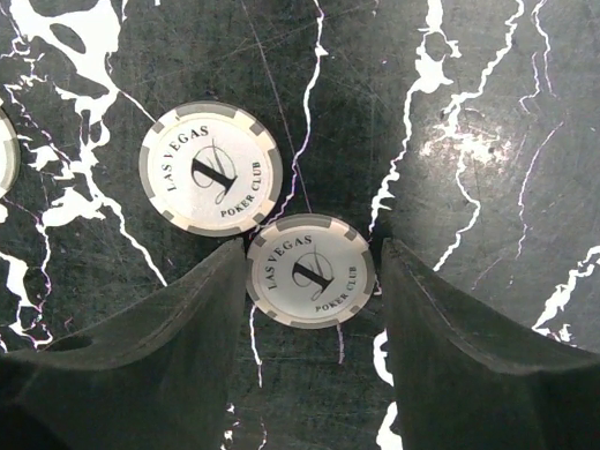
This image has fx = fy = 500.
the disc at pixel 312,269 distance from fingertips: 0.006 meters
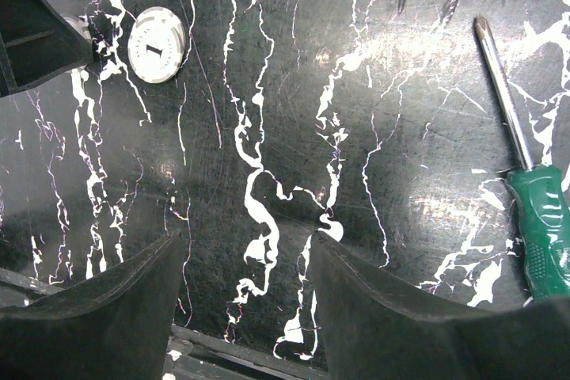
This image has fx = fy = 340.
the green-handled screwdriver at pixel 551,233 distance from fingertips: 0.137 meters
